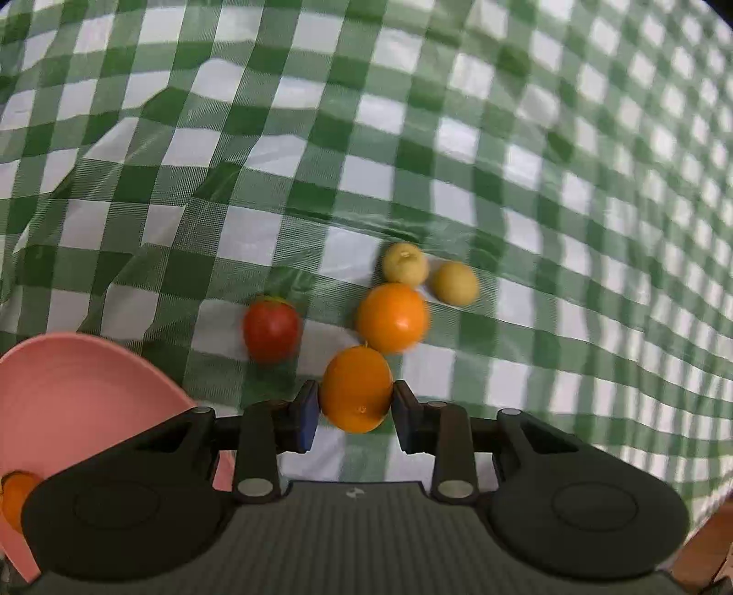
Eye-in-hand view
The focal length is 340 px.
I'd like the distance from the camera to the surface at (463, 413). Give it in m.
~0.094 meters
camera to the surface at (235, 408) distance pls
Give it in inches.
~6.5 inches
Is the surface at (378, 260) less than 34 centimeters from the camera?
yep
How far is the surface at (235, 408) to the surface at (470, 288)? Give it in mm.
~146 millimeters
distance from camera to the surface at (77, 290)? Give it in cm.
~14.8 centimeters
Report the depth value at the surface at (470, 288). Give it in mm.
~191 millimeters
